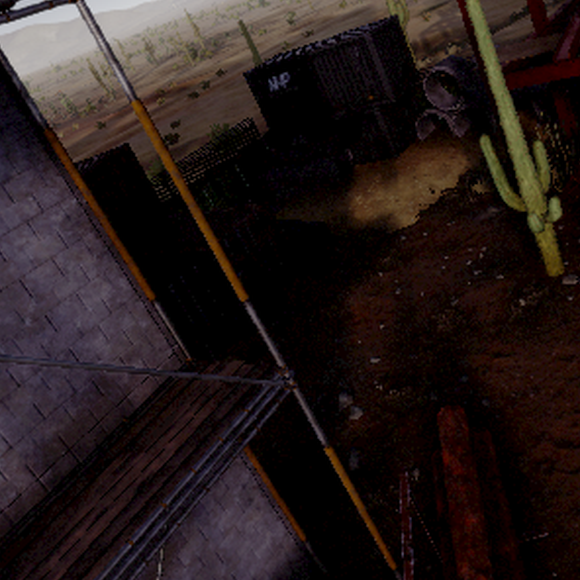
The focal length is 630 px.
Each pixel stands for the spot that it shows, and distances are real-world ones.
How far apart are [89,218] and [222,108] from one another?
6726 centimetres

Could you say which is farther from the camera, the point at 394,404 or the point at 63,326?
the point at 394,404

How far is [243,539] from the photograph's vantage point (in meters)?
8.49

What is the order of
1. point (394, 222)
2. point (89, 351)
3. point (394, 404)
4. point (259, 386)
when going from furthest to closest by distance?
1. point (394, 222)
2. point (394, 404)
3. point (89, 351)
4. point (259, 386)

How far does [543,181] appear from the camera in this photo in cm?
1251

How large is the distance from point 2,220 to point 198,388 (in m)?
2.51

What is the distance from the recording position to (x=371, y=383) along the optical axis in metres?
13.2

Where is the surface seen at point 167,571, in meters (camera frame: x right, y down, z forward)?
(-1.26, 3.08, 7.74)

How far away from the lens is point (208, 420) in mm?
6436

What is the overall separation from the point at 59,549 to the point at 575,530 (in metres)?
6.34

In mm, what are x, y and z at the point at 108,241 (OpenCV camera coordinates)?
(-1901, -577, 7312)

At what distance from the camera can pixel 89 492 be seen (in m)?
6.42

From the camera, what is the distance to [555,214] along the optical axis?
12030 mm

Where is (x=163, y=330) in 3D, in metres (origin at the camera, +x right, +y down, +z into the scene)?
(-1.39, 0.42, 7.81)

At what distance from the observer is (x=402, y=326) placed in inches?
561

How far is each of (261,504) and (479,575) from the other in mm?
2881

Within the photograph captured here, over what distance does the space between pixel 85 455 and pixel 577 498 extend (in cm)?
645

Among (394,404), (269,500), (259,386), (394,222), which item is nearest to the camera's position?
(259,386)

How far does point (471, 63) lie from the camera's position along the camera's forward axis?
20.3 m

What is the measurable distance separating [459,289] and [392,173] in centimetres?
859

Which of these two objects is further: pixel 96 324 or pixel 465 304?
pixel 465 304

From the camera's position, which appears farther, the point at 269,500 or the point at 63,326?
the point at 269,500

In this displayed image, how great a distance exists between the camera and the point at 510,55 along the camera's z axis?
14.9 meters
